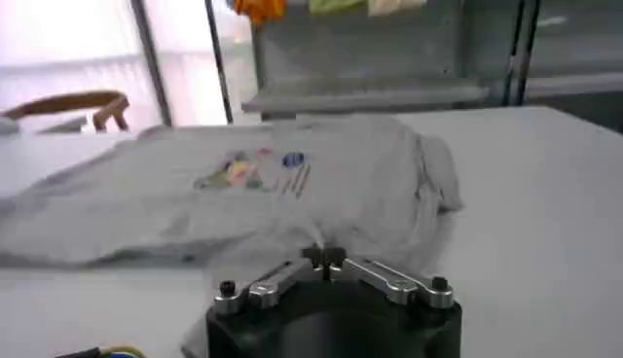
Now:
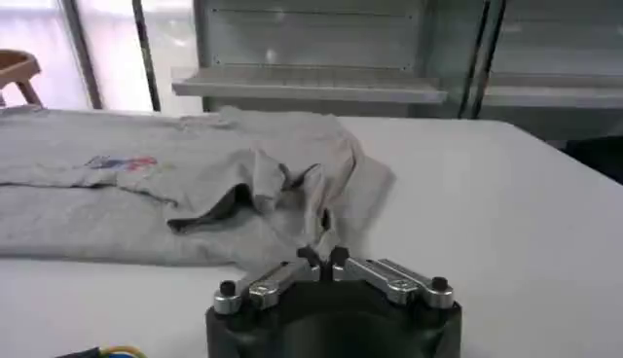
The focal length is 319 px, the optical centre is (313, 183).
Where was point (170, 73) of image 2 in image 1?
[239, 96]
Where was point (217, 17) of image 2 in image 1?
[271, 44]
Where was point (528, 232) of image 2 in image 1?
[557, 175]
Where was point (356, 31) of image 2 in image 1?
[397, 42]
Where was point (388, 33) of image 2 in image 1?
[427, 40]
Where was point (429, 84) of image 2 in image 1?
[470, 82]
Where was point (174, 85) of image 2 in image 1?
[243, 104]
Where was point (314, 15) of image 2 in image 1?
[357, 32]
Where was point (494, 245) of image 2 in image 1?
[530, 184]
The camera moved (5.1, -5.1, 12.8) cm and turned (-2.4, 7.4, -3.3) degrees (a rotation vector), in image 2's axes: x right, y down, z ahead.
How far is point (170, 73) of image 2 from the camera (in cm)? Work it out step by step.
Match in image 1: (239, 96)
Lens distortion: small
With the camera's turn undone = (239, 96) rotated by (2.4, -7.4, 3.3) degrees = (199, 72)
Disparity in x = 199 − 170 = 29 px
Pixels from centre = 199 − 313 = -114 px
Depth = (focal length × move right − pixels from centre × move ahead) / disparity = (319 × 5.1 − (-114) × 12.8) / 29 = (1626.9 − (-1459.2)) / 29 = 3086.1 / 29 = 106.4 cm
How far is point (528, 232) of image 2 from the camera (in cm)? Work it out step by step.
Match in image 1: (557, 175)
Lens distortion: small
With the camera's turn undone = (557, 175) rotated by (2.4, -7.4, 3.3) degrees = (498, 175)
Disparity in y = 175 − 232 = -57 px
Pixels from centre = 175 − 183 = -8 px
Depth = (focal length × move down − pixels from centre × move ahead) / disparity = (319 × (-5.1) − (-8) × 12.8) / (-57) = (-1626.9 − (-102.4)) / (-57) = -1524.5 / (-57) = 26.7 cm
